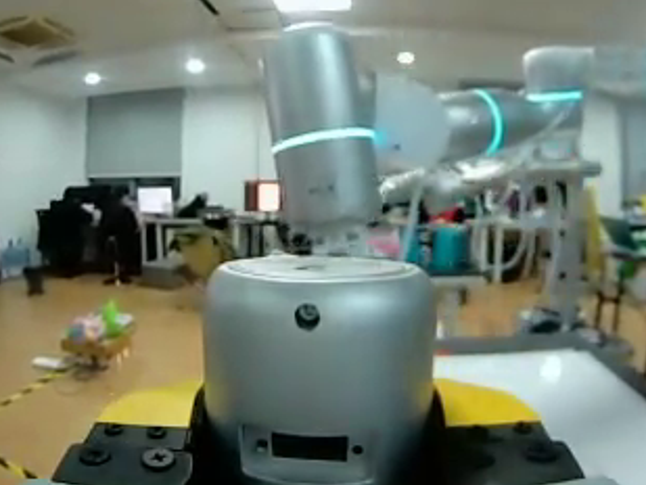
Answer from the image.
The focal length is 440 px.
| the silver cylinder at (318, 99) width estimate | 9.2 centimetres |
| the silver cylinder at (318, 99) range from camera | 39.1 centimetres |
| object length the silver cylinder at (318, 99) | 18.8 centimetres |
